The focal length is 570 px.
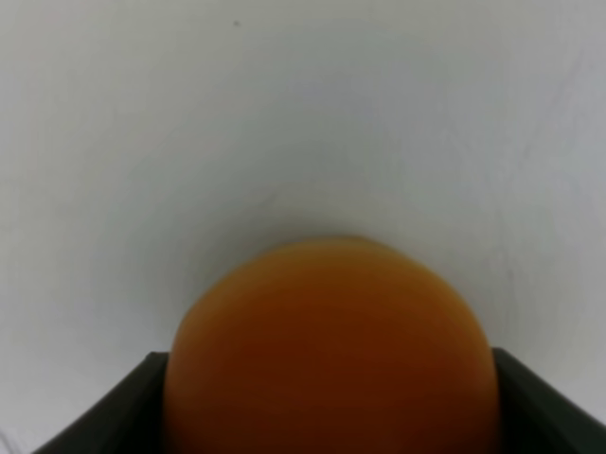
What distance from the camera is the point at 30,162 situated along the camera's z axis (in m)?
0.132

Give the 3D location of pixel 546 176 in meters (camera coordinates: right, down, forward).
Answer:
(0.054, -0.011, 0.129)

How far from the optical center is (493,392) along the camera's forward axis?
0.322 ft

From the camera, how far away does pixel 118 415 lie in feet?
0.289

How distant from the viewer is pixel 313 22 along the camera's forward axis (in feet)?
0.404

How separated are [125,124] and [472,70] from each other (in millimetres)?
77

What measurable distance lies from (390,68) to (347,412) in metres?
0.073

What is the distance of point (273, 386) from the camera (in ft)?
0.302

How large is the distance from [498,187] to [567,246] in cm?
2.1

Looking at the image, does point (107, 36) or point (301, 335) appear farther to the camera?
point (107, 36)

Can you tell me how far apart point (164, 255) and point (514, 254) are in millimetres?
81

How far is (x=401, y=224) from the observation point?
0.133m

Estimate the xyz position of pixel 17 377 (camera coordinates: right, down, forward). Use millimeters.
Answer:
(-71, 38, 144)

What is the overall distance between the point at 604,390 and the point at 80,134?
0.451ft

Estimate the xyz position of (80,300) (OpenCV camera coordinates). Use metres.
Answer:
(-0.053, 0.018, 0.139)

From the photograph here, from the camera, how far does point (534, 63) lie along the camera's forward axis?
0.124 meters

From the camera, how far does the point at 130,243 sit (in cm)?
13.6

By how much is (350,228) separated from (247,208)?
0.96 inches

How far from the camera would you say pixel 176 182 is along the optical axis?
5.20 inches

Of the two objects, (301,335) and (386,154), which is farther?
(386,154)
